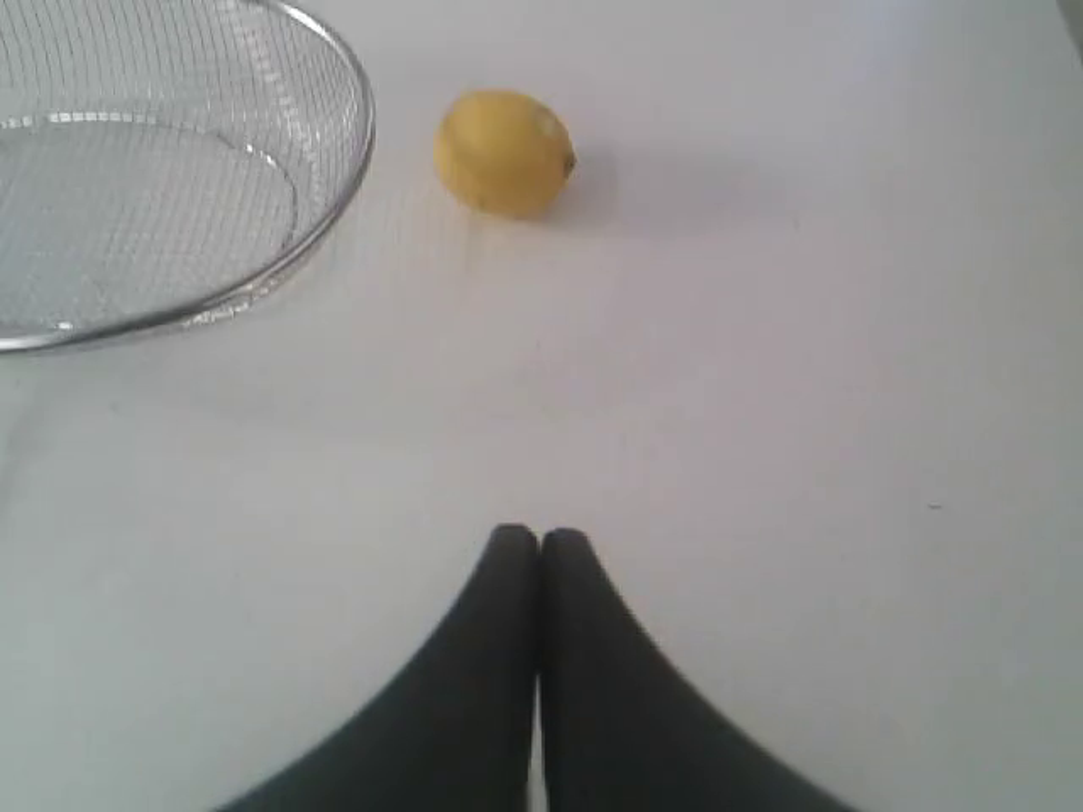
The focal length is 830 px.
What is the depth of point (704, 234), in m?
0.398
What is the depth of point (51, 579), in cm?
32.6
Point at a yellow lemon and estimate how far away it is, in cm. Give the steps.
Pixel: (501, 153)
Edge pixels: (436, 137), (573, 169)
Size in the image = √((573 − 436)² + (169 − 137)²) = 141 px
Real size ≈ 6.6 cm
Distance from the camera = focal length × real size ÷ size in the image = 830 × 6.6 ÷ 141 = 38.9 cm
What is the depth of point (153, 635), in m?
0.314
